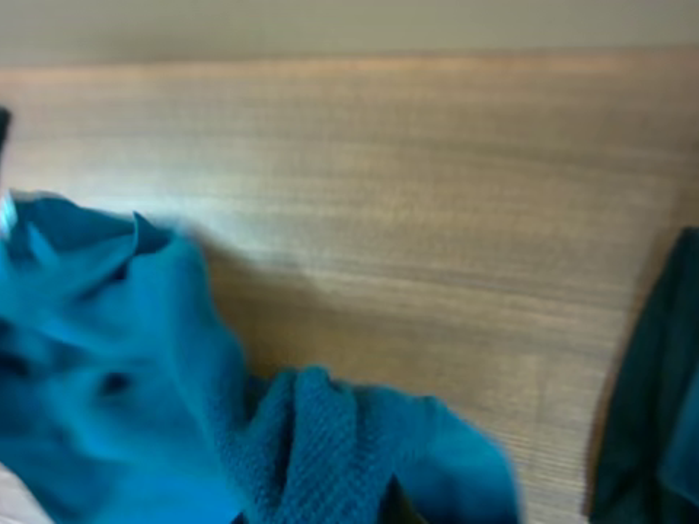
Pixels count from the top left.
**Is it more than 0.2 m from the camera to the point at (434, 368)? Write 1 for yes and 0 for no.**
1

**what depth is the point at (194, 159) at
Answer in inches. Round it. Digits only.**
20

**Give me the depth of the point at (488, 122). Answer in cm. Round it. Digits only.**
45

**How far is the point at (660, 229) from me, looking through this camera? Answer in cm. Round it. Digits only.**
40

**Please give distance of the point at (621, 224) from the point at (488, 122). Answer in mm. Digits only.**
147

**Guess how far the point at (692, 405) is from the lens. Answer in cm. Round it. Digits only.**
31

